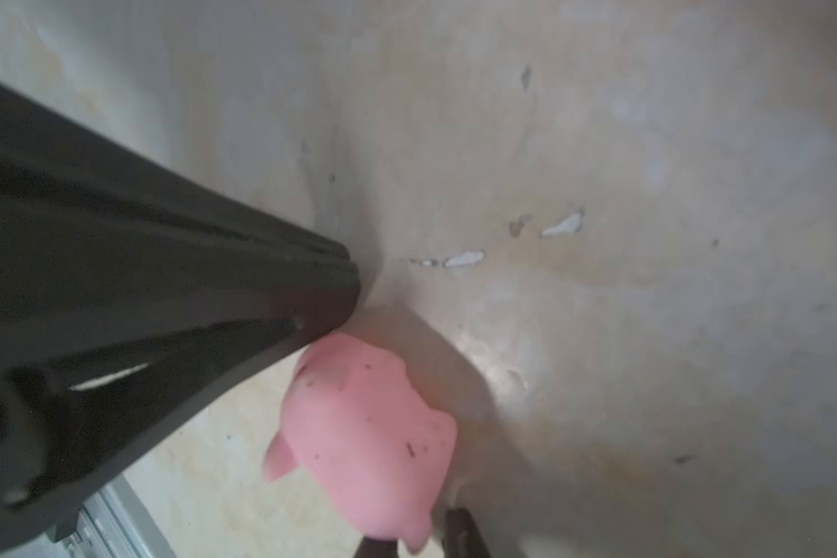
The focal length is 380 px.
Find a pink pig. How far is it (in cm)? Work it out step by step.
Location: (361, 431)
Edge pixels: (281, 406), (446, 470)
Size in pixels = √((446 − 281)² + (470 − 406)²) = 177 px
Actual size ≈ 3.9 cm
Distance from the camera = focal length × actual size ÷ size in pixels = 380 × 3.9 ÷ 177 = 8.4 cm
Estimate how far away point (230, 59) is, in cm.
11.0
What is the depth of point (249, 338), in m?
0.08
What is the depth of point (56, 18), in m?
0.15
